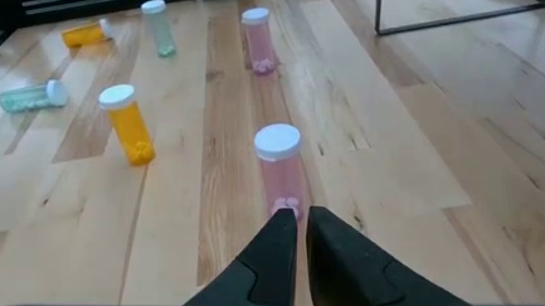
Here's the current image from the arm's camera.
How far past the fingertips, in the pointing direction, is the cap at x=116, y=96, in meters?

About 0.197m

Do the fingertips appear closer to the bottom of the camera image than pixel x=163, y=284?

Nope

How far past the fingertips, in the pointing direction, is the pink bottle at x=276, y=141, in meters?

About 0.121m

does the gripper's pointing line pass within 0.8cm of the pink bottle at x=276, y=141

Nope

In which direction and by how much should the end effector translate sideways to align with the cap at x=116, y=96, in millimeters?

119mm to the left

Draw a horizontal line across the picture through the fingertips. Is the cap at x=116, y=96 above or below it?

Above

